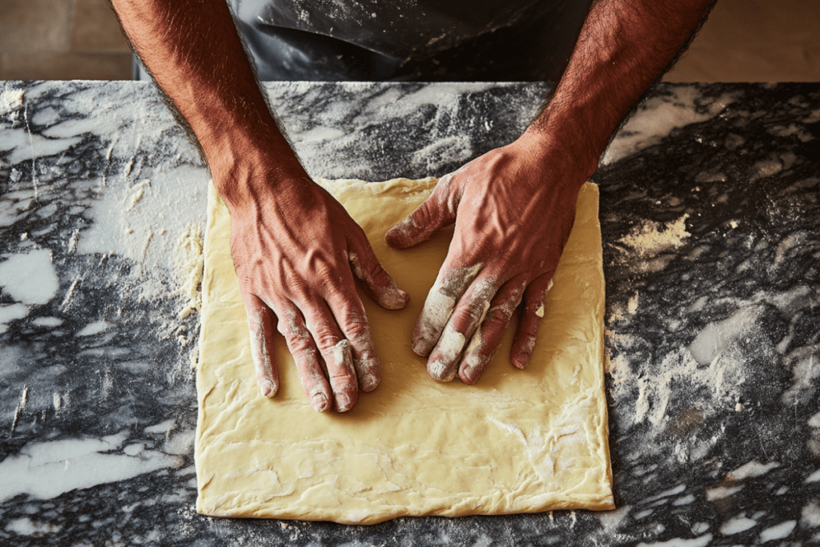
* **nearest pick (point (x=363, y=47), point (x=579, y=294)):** point (x=579, y=294)
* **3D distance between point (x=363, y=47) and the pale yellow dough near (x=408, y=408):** 37 centimetres
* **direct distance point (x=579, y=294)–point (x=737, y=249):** 16 centimetres
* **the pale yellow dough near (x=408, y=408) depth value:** 58 centimetres
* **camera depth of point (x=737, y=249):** 66 centimetres
